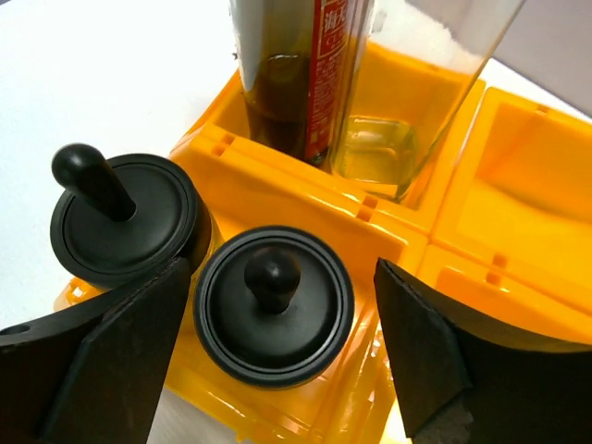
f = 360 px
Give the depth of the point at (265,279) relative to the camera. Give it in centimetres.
9.9 cm
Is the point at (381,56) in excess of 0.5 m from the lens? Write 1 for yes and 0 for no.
0
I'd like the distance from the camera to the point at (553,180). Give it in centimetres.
25.2 cm
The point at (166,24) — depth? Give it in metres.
0.357 m
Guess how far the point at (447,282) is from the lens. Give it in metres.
0.183 m
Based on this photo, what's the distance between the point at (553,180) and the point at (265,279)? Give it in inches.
9.7 in
